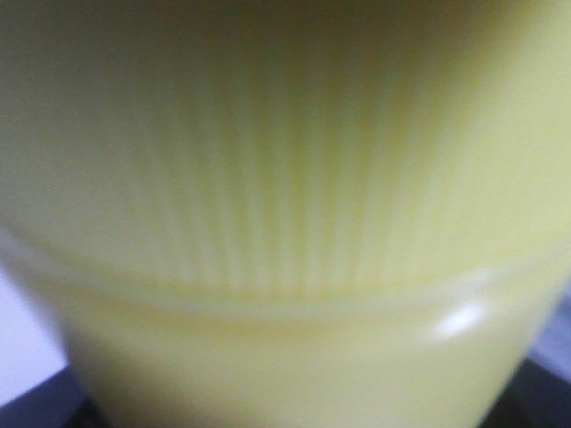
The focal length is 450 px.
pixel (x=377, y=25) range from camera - 6 centimetres
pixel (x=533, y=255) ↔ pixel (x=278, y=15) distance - 14 centimetres
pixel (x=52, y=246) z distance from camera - 9 centimetres
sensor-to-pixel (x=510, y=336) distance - 17 centimetres
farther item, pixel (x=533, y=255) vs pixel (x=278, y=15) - pixel (x=533, y=255)
